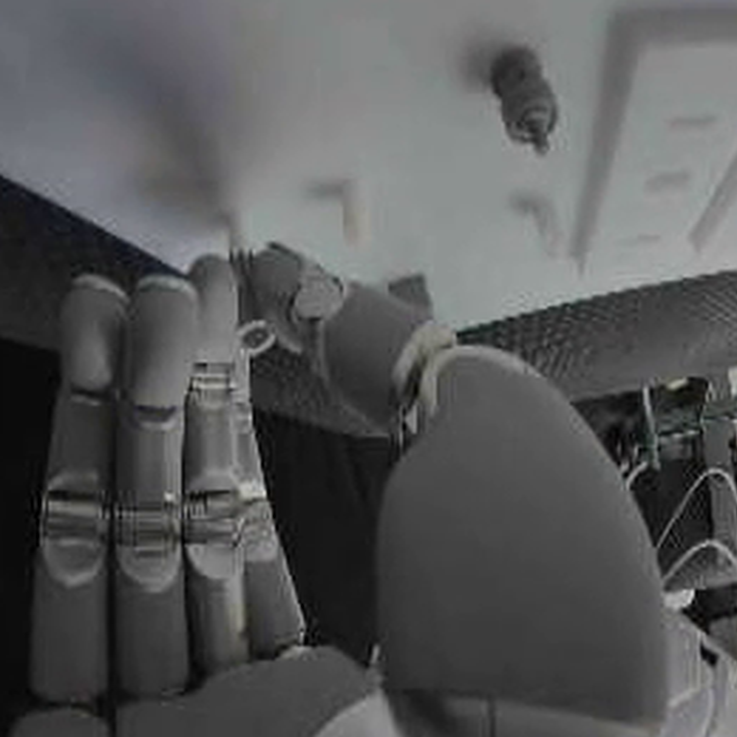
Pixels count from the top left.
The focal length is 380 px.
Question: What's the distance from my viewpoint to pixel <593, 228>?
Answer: 5.6 in or so.

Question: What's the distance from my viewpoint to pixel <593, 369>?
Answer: 16.3 in or so.

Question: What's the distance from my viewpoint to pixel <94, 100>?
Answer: 2.9 in or so.

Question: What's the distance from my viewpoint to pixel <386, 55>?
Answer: 3.3 in or so.

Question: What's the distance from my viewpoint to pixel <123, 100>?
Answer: 3.0 in or so.

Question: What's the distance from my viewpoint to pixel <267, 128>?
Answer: 3.9 in or so.

